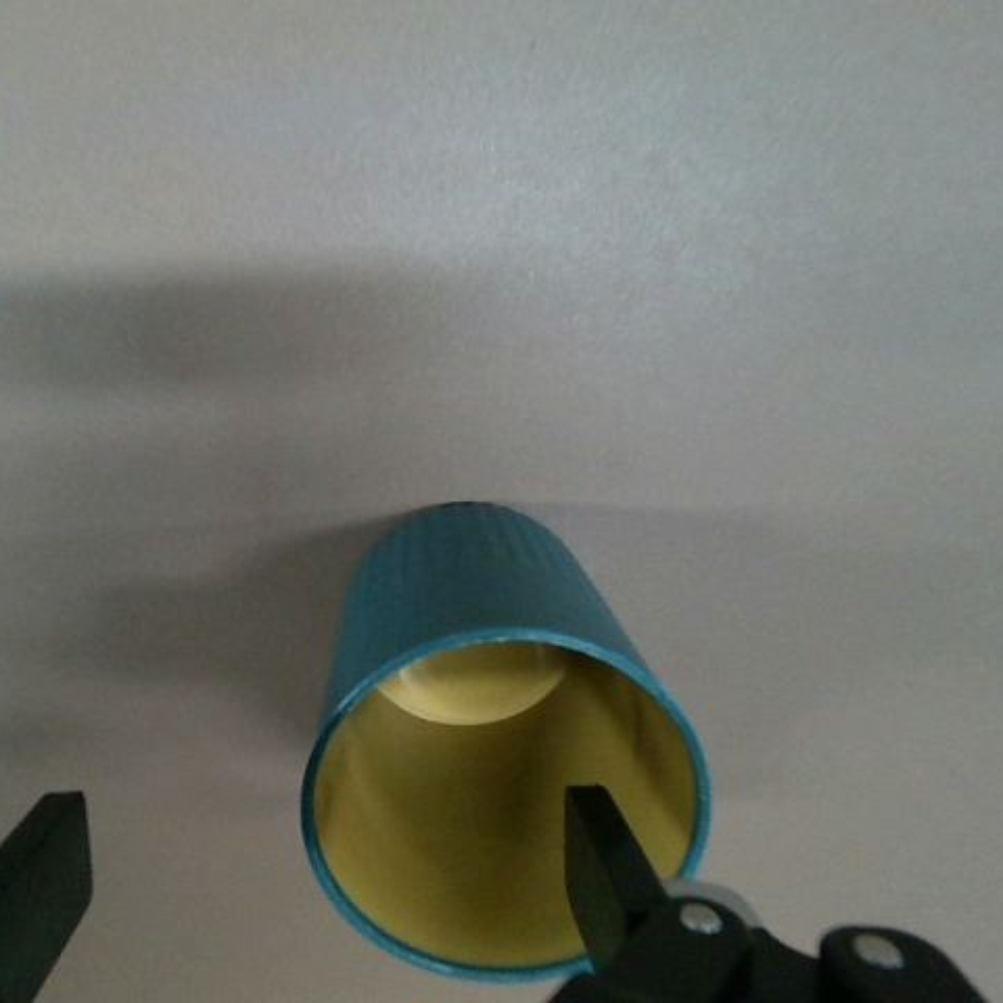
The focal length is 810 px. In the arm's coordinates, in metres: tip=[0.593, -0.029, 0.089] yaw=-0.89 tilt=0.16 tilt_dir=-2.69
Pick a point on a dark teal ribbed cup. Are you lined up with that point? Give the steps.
Dark teal ribbed cup: at (477, 866)
Where the gripper would land: (330, 799)
Gap right in the image ≈ 0.033 m
Gap up in the image ≈ -0.038 m
Image right, in the arm's axes = (cos(yaw), sin(yaw)) = (cos(-0.89), sin(-0.89)) = (0.629, -0.777)
Image up, in the arm's axes = (-sin(yaw), cos(yaw)) = (0.777, 0.629)
Move = gap right * image right + gap up * image up = 0.033 * (0.629, -0.777) + (-0.038) * (0.777, 0.629) = (-0.009, -0.050) m
Target = tip + move = (0.593, -0.029) + (-0.009, -0.050) = (0.584, -0.079) m
Distance to move = sqrt((-0.009)^2 + (-0.050)^2) = 0.051 m
Lined up (within 0.02 m)? 0.051 >= 0.02, so no
